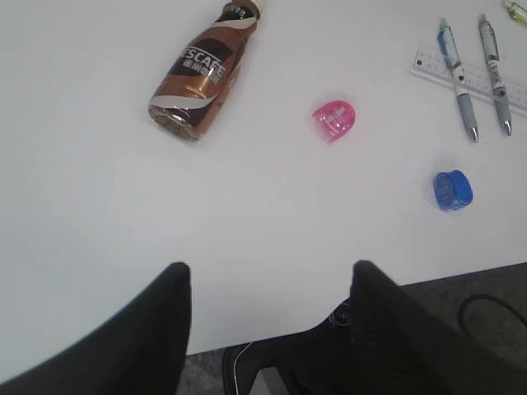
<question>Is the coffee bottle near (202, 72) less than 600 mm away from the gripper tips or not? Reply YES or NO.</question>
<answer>YES</answer>
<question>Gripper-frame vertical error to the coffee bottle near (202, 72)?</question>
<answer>36 mm up</answer>
